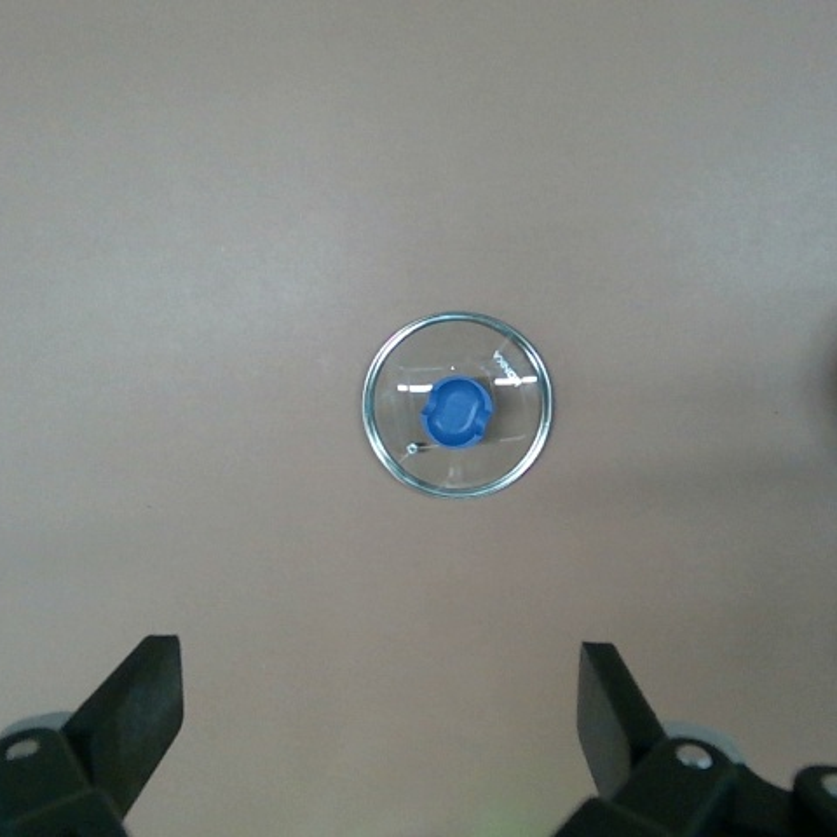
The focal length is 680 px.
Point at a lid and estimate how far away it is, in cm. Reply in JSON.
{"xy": [457, 407], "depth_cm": 57.3}
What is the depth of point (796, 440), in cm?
61.1
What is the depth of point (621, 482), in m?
0.628
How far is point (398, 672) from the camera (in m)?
0.669
